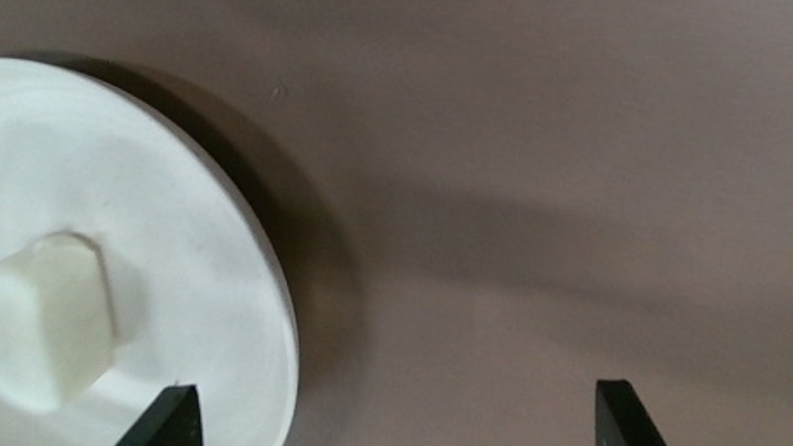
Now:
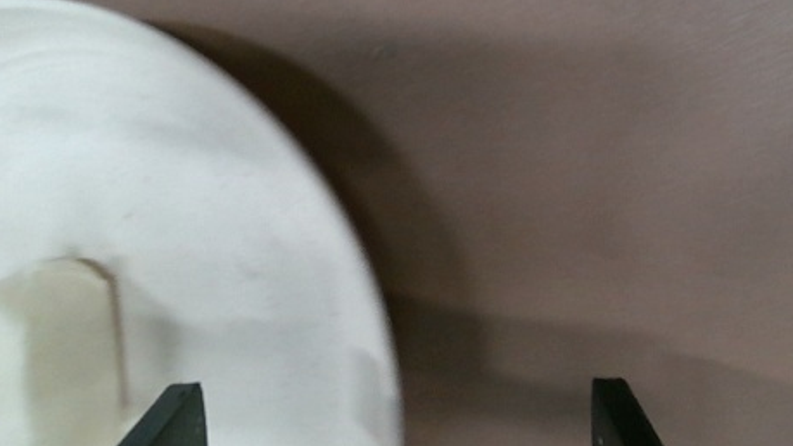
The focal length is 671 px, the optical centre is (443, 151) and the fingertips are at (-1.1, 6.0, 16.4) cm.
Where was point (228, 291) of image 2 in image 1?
[182, 258]
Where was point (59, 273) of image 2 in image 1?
[59, 248]
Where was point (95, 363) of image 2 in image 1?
[91, 309]
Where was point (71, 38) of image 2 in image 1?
[51, 80]
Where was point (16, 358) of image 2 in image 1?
[33, 310]
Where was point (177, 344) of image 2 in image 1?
[149, 294]
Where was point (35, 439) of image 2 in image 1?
[52, 364]
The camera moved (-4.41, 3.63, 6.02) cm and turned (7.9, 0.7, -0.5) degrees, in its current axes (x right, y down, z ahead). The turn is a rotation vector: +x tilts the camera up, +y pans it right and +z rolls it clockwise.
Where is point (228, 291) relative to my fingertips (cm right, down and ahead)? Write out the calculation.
Same point in image 1: (182, 258)
Lens distortion: small
Without the rotation = (182, 258) rotated by (-7.9, -0.7, 0.5) degrees = (163, 354)
Shift in x = 163 - 228 = -65 px
Pixels from centre = 163 - 443 = -280 px
Depth = (focal length × move right - pixels from centre × move ahead) / shift = (671 × (-4.41) - (-280) × 6.02) / (-65) = (-2959.11 - (-1685.6)) / (-65) = -1273.51 / (-65) = 19.6 cm
Right of the camera = (x - centre x) × depth / focal length = (228 - 443) × 19.6 / 671 = -6.3 cm
Down from the camera = (y - centre y) × depth / focal length = (291 - 151) × 19.6 / 671 = 4.1 cm
From the fingertips = (right, down, depth) - fingertips = (-6.3, 4.1, 19.6) - (-1.1, 6.0, 16.4) = (-5.2, -1.9, 3.2) cm
Would the fingertips close on that exact spot? no
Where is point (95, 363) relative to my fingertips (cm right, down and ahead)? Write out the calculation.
Same point in image 1: (91, 309)
Lens distortion: small
Without the rotation = (91, 309) rotated by (-7.9, -0.7, 0.5) degrees = (63, 409)
Shift in y = 409 - 363 = 46 px
Pixels from centre = 409 - 151 = 258 px
Depth = (focal length × move down - pixels from centre × move ahead) / shift = (671 × 3.63 - 258 × 6.02) / 46 = (2435.73 - 1553.16) / 46 = 882.57 / 46 = 19.2 cm
Right of the camera = (x - centre x) × depth / focal length = (95 - 443) × 19.2 / 671 = -10.0 cm
Down from the camera = (y - centre y) × depth / focal length = (363 - 151) × 19.2 / 671 = 6.1 cm
From the fingertips = (right, down, depth) - fingertips = (-10.0, 6.1, 19.2) - (-1.1, 6.0, 16.4) = (-8.9, 0.1, 2.8) cm
Would the fingertips close on that exact spot? no
